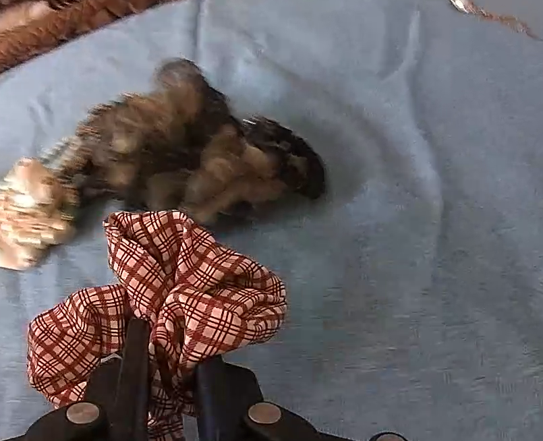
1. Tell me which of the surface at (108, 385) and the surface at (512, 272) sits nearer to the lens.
surface at (108, 385)
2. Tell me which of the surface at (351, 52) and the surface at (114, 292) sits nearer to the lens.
surface at (114, 292)
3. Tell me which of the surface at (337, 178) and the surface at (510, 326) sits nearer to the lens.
surface at (510, 326)
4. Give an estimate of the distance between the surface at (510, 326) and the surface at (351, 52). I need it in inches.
8.5
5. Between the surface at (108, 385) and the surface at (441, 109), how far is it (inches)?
8.9
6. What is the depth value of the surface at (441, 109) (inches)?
9.0
